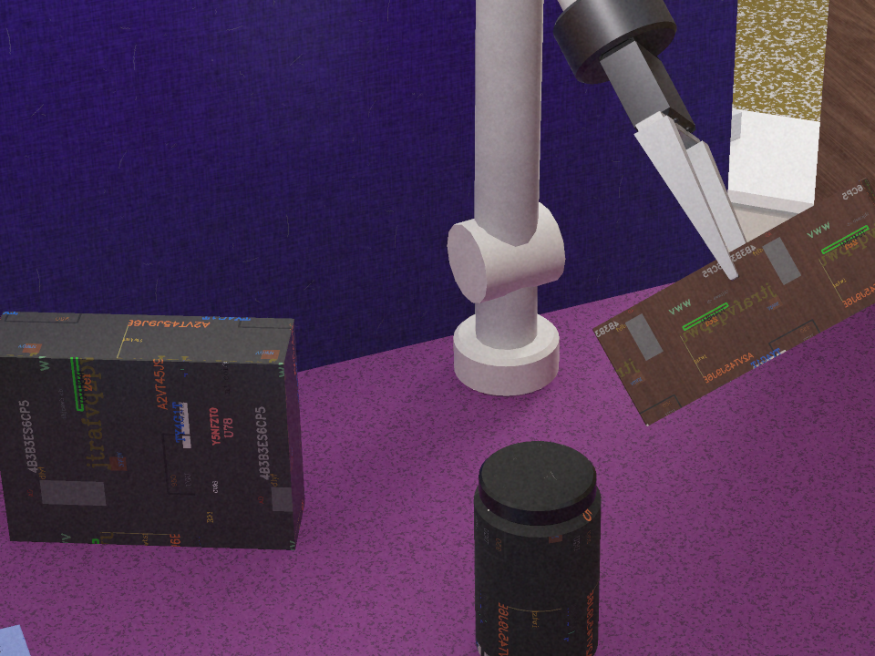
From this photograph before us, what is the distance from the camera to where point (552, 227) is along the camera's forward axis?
6.015 ft

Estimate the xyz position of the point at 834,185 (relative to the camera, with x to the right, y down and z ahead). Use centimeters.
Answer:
(32.7, -11.8, 200.6)

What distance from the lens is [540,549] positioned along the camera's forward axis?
5.021 ft

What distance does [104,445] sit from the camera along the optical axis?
5.516 ft

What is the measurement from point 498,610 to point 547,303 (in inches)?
27.16

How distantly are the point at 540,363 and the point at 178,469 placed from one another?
0.323 m

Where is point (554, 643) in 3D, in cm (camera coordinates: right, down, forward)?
(7.6, 20.4, 157.3)

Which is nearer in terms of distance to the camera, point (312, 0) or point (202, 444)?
point (202, 444)

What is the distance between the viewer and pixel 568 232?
7.196ft

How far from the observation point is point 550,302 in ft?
7.300

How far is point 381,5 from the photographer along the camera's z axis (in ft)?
6.565

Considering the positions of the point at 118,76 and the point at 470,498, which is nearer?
the point at 470,498

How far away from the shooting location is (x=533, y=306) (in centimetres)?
186.3

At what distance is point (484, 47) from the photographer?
1.735 metres

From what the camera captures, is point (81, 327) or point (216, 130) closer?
point (81, 327)

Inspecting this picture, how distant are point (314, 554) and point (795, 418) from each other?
15.41 inches

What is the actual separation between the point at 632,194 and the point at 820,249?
711mm

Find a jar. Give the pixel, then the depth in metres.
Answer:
(537,552), 1.532 metres
